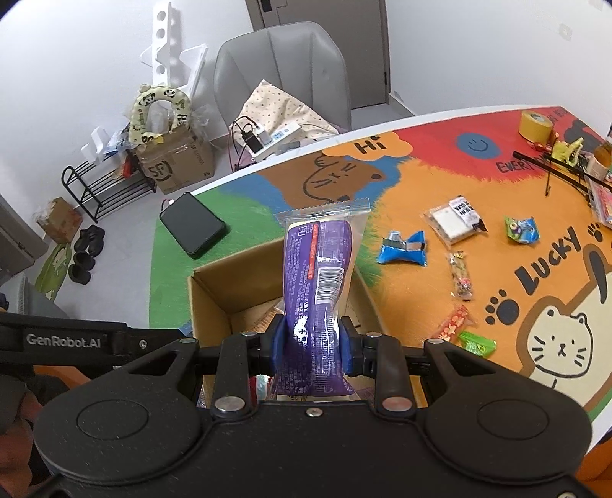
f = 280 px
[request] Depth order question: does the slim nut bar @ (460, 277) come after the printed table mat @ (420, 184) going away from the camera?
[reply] no
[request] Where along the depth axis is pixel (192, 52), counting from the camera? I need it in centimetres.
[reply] It's 118.4 centimetres away.
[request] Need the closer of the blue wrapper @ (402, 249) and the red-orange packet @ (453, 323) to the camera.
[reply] I'd say the red-orange packet.
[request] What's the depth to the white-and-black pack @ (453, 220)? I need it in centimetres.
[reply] Approximately 34.3 centimetres.
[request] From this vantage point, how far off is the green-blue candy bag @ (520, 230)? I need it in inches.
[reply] Roughly 12.3 inches.
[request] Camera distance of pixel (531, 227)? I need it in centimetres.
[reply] It's 31.1 centimetres away.
